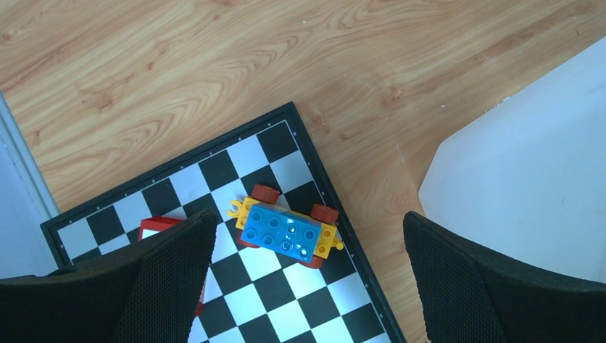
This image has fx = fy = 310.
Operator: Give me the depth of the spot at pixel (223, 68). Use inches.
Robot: 14.3 in.
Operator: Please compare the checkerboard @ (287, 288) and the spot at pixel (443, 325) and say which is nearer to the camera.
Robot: The spot at pixel (443, 325).
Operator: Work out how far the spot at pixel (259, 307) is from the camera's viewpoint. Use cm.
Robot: 33.4 cm.
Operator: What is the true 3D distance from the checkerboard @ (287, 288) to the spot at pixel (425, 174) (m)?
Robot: 0.196 m.
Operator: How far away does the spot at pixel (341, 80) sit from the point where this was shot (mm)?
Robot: 354 mm.
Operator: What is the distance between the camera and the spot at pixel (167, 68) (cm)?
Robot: 36.9 cm.
